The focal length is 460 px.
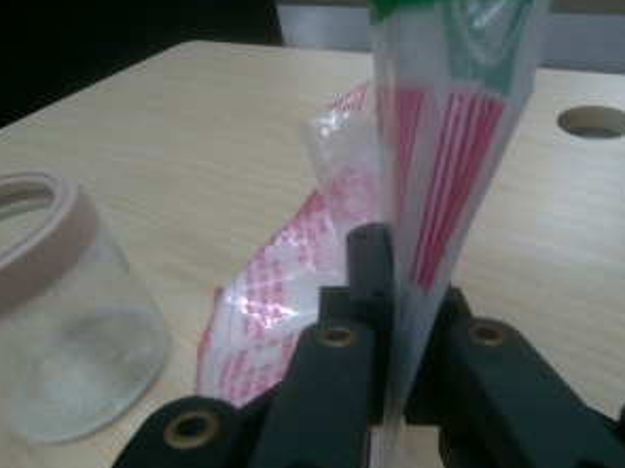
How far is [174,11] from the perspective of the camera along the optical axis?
105.9cm

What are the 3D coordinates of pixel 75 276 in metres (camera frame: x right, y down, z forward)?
(-0.087, 0.016, 0.174)

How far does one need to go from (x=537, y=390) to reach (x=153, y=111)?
1.568 feet

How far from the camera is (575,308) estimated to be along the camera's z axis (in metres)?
0.20

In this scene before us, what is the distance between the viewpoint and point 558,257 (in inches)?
8.62

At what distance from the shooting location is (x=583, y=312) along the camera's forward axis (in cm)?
19.3

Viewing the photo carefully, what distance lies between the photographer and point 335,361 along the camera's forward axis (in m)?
0.07

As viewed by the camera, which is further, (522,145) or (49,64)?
(49,64)

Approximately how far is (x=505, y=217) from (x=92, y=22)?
3.129 ft

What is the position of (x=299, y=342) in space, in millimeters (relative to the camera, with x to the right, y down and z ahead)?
(-2, 16, 71)

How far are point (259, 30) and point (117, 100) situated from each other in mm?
871

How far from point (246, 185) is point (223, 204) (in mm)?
23

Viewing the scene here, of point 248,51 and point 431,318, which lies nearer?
point 431,318

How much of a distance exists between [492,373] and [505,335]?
1.1 cm

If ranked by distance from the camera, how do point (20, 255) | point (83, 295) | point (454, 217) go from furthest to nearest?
point (83, 295)
point (20, 255)
point (454, 217)

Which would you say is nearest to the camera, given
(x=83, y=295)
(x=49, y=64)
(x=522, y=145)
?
(x=83, y=295)

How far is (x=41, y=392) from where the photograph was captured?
185mm

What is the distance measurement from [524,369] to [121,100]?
534 millimetres

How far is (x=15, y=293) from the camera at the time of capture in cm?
15.9

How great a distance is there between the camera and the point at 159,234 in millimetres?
308

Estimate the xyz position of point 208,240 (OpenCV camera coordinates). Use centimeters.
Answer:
(-6.4, 0.4, 29.1)

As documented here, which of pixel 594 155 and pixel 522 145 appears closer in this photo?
pixel 594 155

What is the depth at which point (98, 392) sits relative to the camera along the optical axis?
19.7 centimetres
